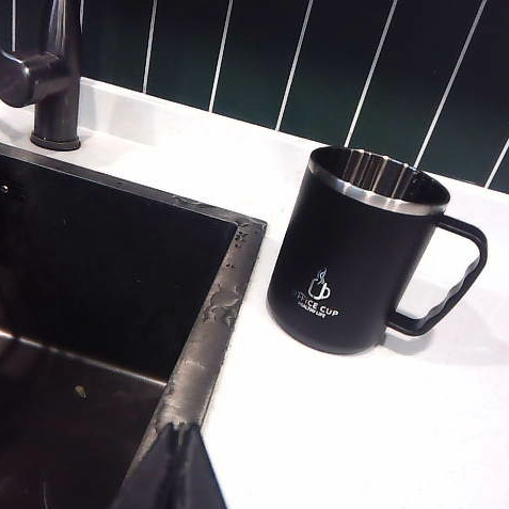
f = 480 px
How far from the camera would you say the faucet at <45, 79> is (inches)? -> about 17 inches
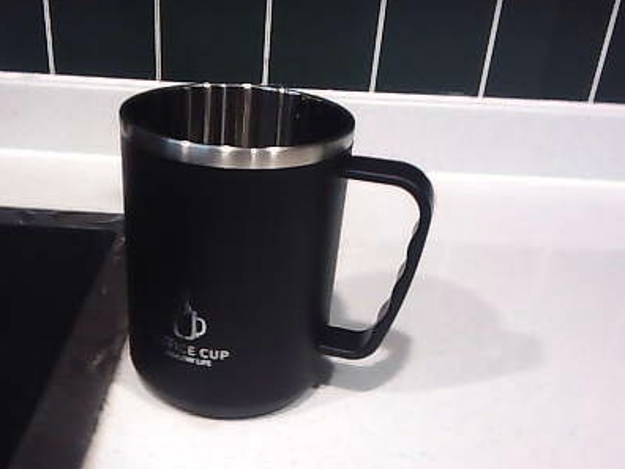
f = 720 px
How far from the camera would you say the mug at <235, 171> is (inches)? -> about 9 inches
